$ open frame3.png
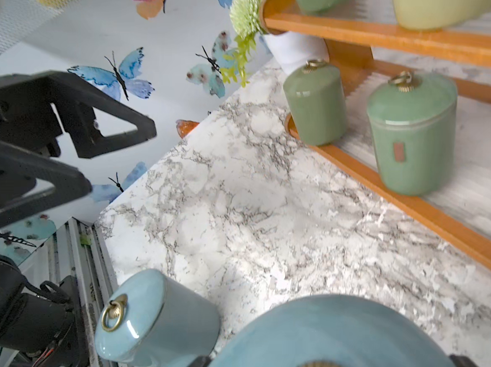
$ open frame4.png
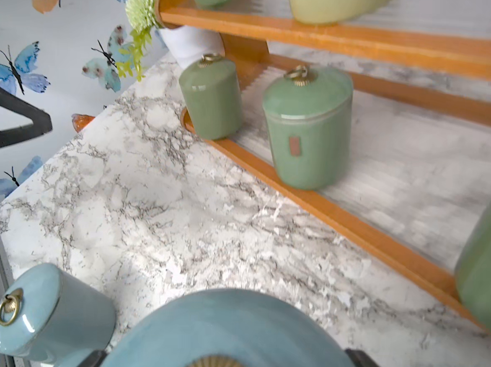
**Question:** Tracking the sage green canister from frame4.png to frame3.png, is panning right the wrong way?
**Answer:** no

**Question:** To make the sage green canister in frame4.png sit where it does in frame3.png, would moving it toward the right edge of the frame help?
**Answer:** yes

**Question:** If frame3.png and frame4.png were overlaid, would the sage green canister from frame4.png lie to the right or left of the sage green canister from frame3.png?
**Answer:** left

